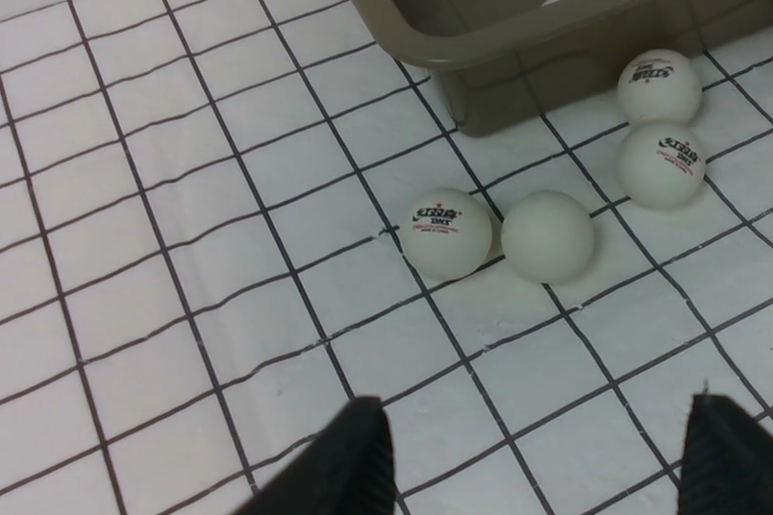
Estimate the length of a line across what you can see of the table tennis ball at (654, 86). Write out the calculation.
Real size ≈ 3.9 cm
Edges: (617, 88), (699, 85)
Size in pixels = √((699 − 617)² + (88 − 85)²) = 82 px
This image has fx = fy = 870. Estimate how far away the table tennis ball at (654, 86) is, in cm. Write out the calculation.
Distance from the camera = focal length × real size / size in pixels = 870 × 3.9 / 82 = 41.4 cm
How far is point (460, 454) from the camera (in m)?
0.336
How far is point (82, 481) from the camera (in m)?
0.336
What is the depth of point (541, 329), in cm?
36.6
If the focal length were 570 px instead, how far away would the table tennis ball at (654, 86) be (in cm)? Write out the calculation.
Distance from the camera = focal length × real size / size in pixels = 570 × 3.9 / 82 = 27.1 cm
